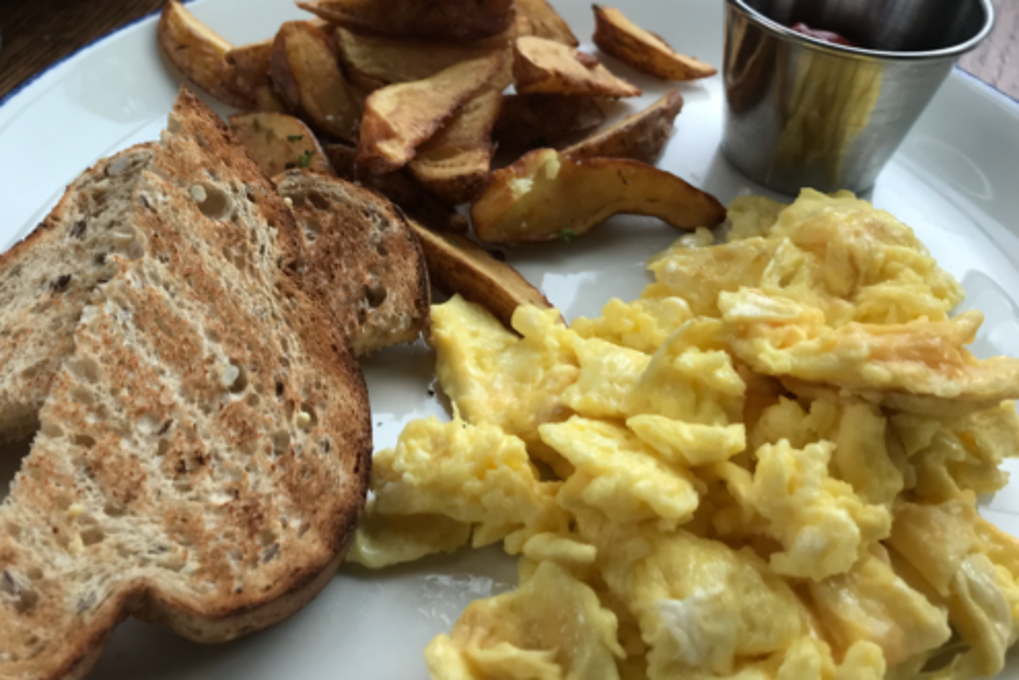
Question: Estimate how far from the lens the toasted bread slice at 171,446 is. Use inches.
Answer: 10.5 in

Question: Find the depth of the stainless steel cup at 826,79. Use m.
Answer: 0.323 m

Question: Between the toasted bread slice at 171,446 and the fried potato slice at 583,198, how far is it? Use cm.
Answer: 11.6 cm

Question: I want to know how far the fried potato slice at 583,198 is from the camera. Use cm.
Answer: 32.2 cm

